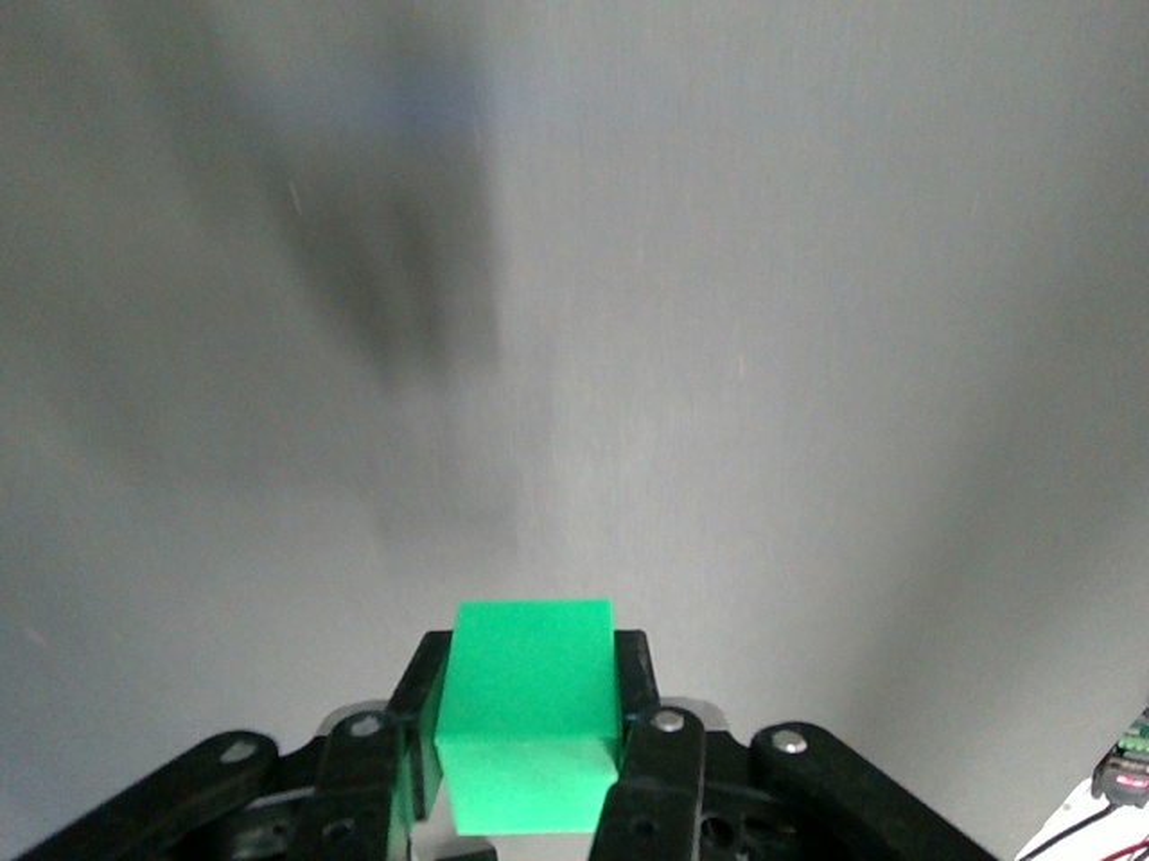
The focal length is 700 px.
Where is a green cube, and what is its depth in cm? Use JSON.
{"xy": [528, 736], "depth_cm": 12.6}
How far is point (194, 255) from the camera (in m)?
0.172
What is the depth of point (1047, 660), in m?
0.359
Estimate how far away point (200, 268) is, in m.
0.174
